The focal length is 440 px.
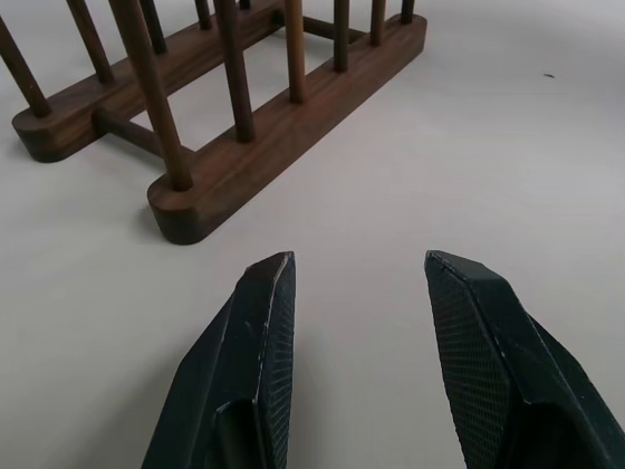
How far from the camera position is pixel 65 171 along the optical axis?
0.201 metres

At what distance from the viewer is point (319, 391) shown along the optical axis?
123mm

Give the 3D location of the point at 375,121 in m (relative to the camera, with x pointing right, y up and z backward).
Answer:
(0.032, 0.058, -0.223)

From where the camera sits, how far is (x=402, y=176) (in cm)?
19.4

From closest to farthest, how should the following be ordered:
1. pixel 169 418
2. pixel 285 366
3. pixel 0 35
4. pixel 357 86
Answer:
1. pixel 169 418
2. pixel 285 366
3. pixel 0 35
4. pixel 357 86

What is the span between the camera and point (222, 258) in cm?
16.5

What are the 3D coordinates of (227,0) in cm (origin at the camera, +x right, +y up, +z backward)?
(-2.7, 7.3, -13.6)

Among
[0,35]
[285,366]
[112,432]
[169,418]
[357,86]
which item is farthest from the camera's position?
[357,86]

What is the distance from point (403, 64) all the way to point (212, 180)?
0.149 meters

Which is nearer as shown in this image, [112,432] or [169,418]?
[169,418]

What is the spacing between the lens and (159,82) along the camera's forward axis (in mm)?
132

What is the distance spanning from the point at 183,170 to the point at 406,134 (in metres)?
0.112

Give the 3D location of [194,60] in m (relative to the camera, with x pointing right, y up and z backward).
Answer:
(-0.067, 0.100, -0.251)

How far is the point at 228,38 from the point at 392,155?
9.3 centimetres

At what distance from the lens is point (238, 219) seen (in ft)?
0.588

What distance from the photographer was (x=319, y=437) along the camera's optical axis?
0.376 ft

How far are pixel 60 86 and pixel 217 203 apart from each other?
0.155 m

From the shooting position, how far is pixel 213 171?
0.560 ft

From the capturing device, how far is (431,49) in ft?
0.890

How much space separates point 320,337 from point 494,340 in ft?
0.248

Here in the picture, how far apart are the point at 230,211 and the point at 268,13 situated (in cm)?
17.0

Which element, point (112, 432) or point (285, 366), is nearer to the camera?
point (285, 366)

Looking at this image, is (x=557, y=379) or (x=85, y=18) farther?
(x=85, y=18)
